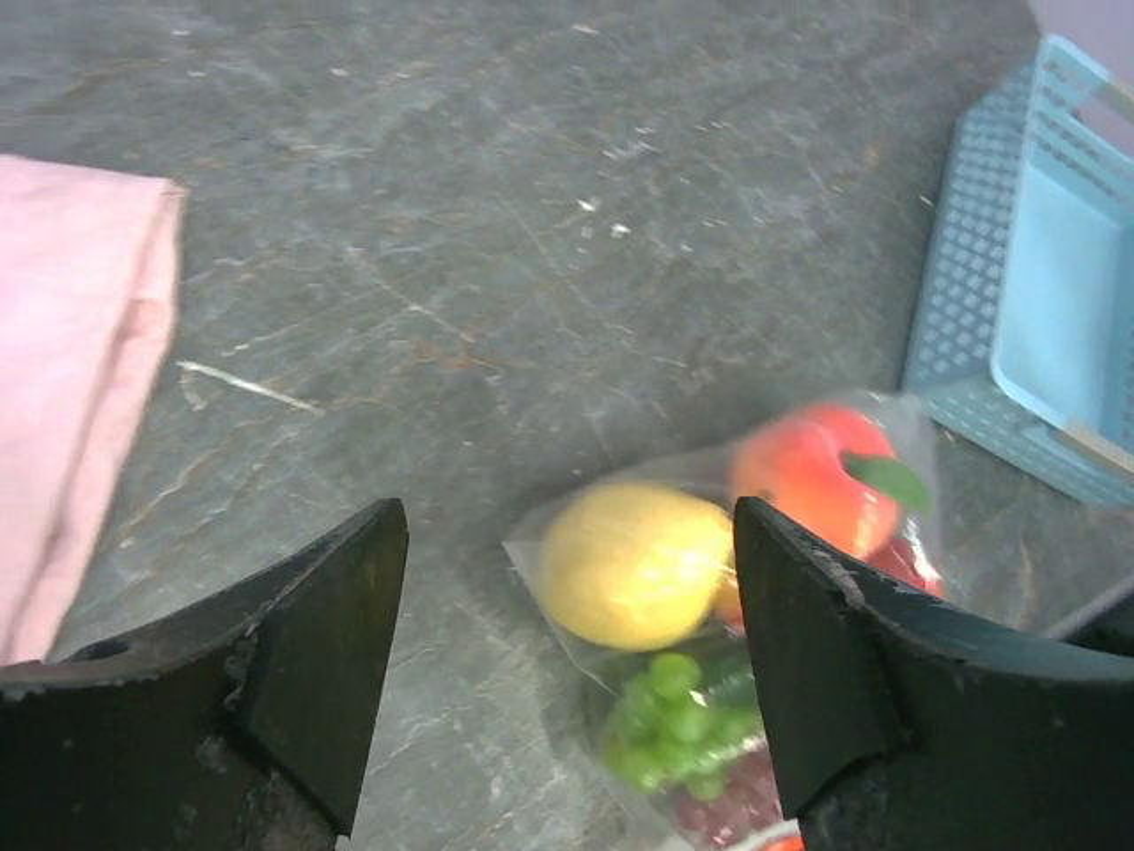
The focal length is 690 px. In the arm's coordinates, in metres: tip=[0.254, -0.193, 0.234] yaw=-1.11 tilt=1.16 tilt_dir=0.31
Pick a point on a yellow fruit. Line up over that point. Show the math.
Yellow fruit: pixel (635, 557)
Spot straight below the gripper: (424, 566)
Offset right in the picture ≈ 0.072 m
Offset up in the picture ≈ 0.000 m
Picture right, in the arm's axes = (cos(yaw), sin(yaw)) = (cos(-1.11), sin(-1.11)) = (0.445, -0.896)
Picture up, in the arm's axes = (-sin(yaw), cos(yaw)) = (0.896, 0.445)
Move = offset right · picture right + offset up · picture up = 0.072 · (0.445, -0.896) + 0.000 · (0.896, 0.445) = (0.032, -0.065) m
Goal = tip + move = (0.254, -0.193) + (0.032, -0.065) = (0.286, -0.258) m
Distance to move = √(0.032² + (-0.065)²) = 0.072 m
Already lined up (within 0.02 m)? 0.072 ≥ 0.02, so no
